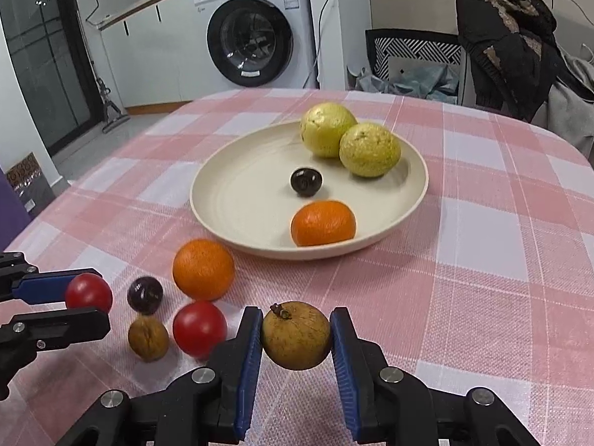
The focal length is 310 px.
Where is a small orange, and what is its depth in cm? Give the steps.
Pixel: (326, 221)
Opposite edges: (290, 226), (354, 218)
Apparent span = √((354 - 290)² + (226 - 218)²) = 64 px
Physical span ≈ 4.0 cm
Depth = focal length × physical span / apparent span = 310 × 4.0 / 64 = 19.4 cm
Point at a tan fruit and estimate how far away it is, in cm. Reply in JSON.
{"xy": [296, 333], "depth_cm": 10.5}
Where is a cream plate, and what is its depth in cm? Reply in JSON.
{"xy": [243, 198], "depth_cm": 26.4}
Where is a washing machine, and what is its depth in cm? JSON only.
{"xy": [254, 11], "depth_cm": 110.3}
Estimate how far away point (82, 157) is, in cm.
179.0
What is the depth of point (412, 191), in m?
0.229
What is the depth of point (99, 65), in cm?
182.4
